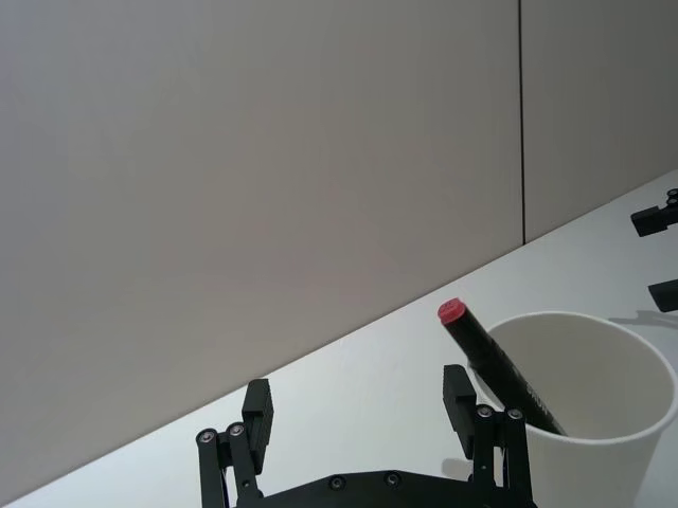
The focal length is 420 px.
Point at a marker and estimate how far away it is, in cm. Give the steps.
Pixel: (488, 359)
Edge pixels: (486, 383), (512, 362)
Apparent size = sqrt((512 - 486)**2 + (383 - 362)**2) = 33 px
Real size ~ 1.6 cm
Depth = focal length * real size / apparent size = 420 * 1.6 / 33 = 20.4 cm
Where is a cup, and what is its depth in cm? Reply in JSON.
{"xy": [601, 378], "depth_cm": 22.5}
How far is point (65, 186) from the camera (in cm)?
27.7
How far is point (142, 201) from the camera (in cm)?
30.1
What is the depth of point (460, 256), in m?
0.474
